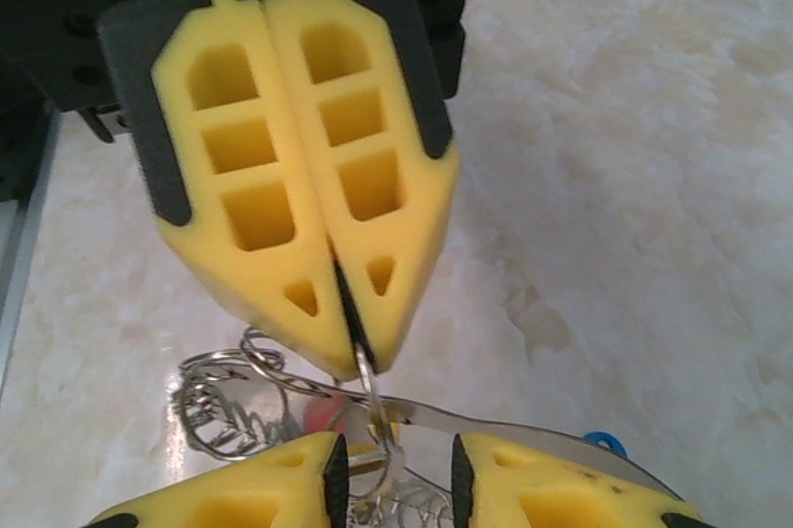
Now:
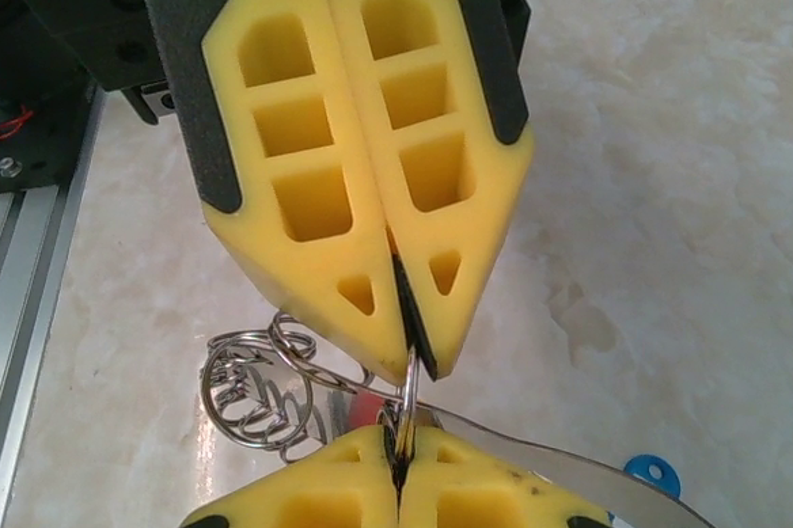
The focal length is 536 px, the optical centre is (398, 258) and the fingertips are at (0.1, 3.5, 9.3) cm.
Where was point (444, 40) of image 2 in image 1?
[376, 65]
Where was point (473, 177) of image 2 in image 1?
[405, 188]
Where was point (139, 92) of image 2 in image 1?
[94, 113]
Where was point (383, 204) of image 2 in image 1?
[323, 215]
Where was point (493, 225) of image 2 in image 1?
[425, 232]
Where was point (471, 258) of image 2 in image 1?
[405, 262]
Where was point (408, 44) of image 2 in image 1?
[344, 69]
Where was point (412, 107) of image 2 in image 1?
[348, 127]
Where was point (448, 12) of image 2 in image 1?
[380, 41]
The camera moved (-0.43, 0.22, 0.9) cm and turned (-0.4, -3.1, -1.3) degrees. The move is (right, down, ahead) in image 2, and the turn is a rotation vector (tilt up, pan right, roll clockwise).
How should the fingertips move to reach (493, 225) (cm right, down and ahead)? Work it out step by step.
Match in image 1: (425, 232)
Lens distortion: small
With the camera's turn undone = (425, 232) rotated by (0.4, 3.1, 1.3) degrees = (455, 229)
Shift in x = 455 − 493 = -38 px
Pixels from centre = 455 − 398 = 57 px
Depth = (focal length × move right − pixels from centre × move ahead) ÷ shift = (536 × (-0.43) − 57 × 0.9) ÷ (-38) = (-230.48 − 51.3) ÷ (-38) = -281.78 ÷ (-38) = 7.4 cm
Right of the camera = (x − centre x) × depth ÷ focal length = (493 − 398) × 7.4 ÷ 536 = 1.3 cm
Down from the camera = (y − centre y) × depth ÷ focal length = (225 − 258) × 7.4 ÷ 536 = -0.5 cm
From the fingertips = (right, down, depth) − fingertips = (1.3, -0.5, 7.4) − (0.1, 3.5, 9.3) = (1.2, -4.0, -1.9) cm
Is that point where the fingertips would close? no
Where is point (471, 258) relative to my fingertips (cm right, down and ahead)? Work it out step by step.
Match in image 1: (405, 262)
Lens distortion: small
With the camera's turn undone = (405, 262) rotated by (0.4, 3.1, 1.3) degrees = (434, 259)
Shift in x = 434 − 471 = -37 px
Pixels from centre = 434 − 398 = 36 px
Depth = (focal length × move right − pixels from centre × move ahead) ÷ shift = (536 × (-0.43) − 36 × 0.9) ÷ (-37) = (-230.48 − 32.4) ÷ (-37) = -262.88 ÷ (-37) = 7.1 cm
Right of the camera = (x − centre x) × depth ÷ focal length = (471 − 398) × 7.1 ÷ 536 = 1.0 cm
Down from the camera = (y − centre y) × depth ÷ focal length = (258 − 258) × 7.1 ÷ 536 = 0.0 cm
From the fingertips = (right, down, depth) − fingertips = (1.0, 0.0, 7.1) − (0.1, 3.5, 9.3) = (0.9, -3.5, -2.2) cm
Is that point where the fingertips would close? no
